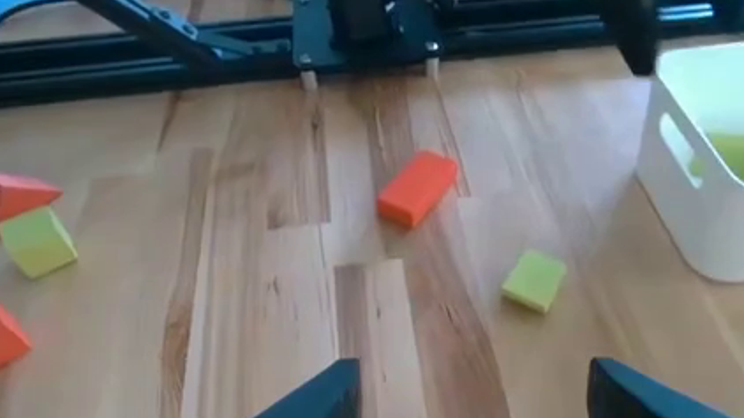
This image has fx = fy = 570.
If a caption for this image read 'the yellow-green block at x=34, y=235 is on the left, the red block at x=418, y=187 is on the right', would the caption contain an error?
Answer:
No.
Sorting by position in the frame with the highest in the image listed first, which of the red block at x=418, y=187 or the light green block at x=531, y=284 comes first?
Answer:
The red block.
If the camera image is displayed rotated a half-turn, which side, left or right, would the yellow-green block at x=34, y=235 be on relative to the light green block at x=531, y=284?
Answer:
Right.
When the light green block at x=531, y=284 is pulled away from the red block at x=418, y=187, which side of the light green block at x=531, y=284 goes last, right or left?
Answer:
Left.
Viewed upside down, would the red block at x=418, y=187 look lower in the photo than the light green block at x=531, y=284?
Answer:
Yes.
